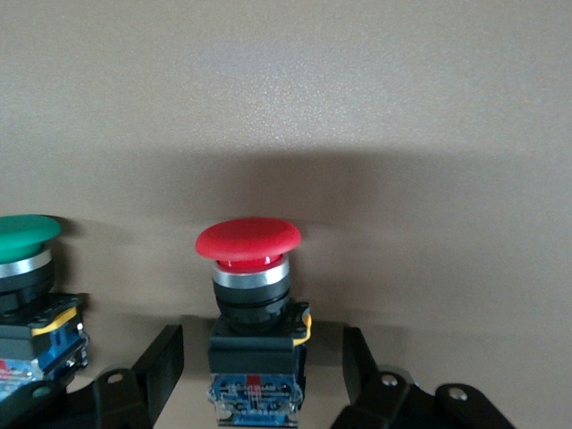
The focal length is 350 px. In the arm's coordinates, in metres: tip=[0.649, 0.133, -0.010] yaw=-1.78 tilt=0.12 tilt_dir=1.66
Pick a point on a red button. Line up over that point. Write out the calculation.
Red button: at (248, 241)
Going straight down, the gripper lands at: (265, 341)
Offset right in the picture ≈ 0.000 m
Offset up in the picture ≈ 0.056 m
Picture right, in the arm's axes = (cos(yaw), sin(yaw)) = (cos(-1.78), sin(-1.78)) = (-0.208, -0.978)
Picture up, in the arm's axes = (-sin(yaw), cos(yaw)) = (0.978, -0.208)
Move = offset right · picture right + offset up · picture up = 0.000 · (-0.208, -0.978) + 0.056 · (0.978, -0.208) = (0.055, -0.012) m
Target = tip + move = (0.649, 0.133) + (0.055, -0.012) = (0.704, 0.121) m
Length of the move = √(0.055² + (-0.012)²) = 0.056 m
Already lined up (within 0.02 m)? 0.056 ≥ 0.02, so no
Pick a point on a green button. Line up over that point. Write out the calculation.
Green button: at (24, 232)
Going straight down, the gripper lands at: (265, 341)
Offset right in the picture ≈ -0.091 m
Offset up in the picture ≈ 0.058 m
Picture right, in the arm's axes = (cos(yaw), sin(yaw)) = (cos(-1.78), sin(-1.78)) = (-0.208, -0.978)
Picture up, in the arm's axes = (-sin(yaw), cos(yaw)) = (0.978, -0.208)
Move = offset right · picture right + offset up · picture up = -0.091 · (-0.208, -0.978) + 0.058 · (0.978, -0.208) = (0.076, 0.077) m
Target = tip + move = (0.649, 0.133) + (0.076, 0.077) = (0.725, 0.210) m
Length of the move = √(0.076² + 0.077²) = 0.108 m
Already lined up (within 0.02 m)? 0.108 ≥ 0.02, so no
